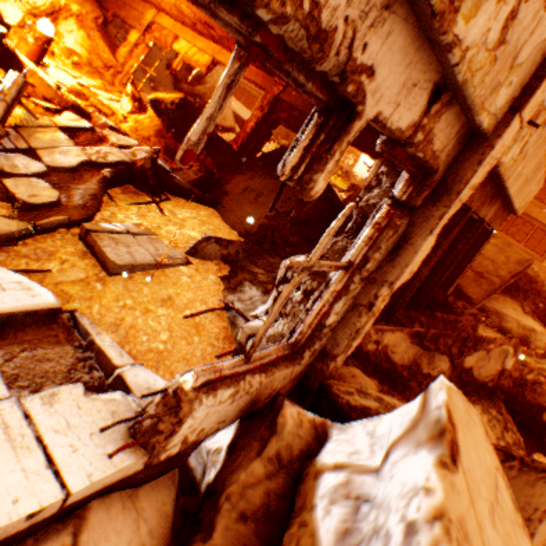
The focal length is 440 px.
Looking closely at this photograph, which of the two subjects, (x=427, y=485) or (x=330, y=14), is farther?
(x=427, y=485)

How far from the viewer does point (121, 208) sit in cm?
528

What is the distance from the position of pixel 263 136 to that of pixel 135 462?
8285 millimetres

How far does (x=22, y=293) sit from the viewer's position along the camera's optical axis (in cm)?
278

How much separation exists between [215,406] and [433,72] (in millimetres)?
2038

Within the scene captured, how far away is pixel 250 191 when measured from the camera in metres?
7.15

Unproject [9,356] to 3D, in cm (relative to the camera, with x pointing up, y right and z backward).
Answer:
(-43, -141, -245)

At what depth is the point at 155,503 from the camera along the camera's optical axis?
8.58 feet

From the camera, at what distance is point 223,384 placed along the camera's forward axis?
258cm

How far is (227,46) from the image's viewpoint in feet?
31.0

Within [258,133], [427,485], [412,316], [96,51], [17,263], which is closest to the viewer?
[427,485]

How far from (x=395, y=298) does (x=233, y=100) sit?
20.0 meters

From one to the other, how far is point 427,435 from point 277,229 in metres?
4.58

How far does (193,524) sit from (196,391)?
2.67ft

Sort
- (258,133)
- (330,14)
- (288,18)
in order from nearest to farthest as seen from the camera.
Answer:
(288,18), (330,14), (258,133)

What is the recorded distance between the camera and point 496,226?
711 centimetres

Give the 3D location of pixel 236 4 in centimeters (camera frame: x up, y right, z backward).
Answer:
(65, -9, -100)

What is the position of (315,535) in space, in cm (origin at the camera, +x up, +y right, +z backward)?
(-119, 20, -225)

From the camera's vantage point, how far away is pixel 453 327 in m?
5.90

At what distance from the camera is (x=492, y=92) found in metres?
2.33

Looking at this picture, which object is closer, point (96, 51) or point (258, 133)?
point (258, 133)

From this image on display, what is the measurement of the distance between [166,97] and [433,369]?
19.7 feet

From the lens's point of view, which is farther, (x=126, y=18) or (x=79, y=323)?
(x=126, y=18)
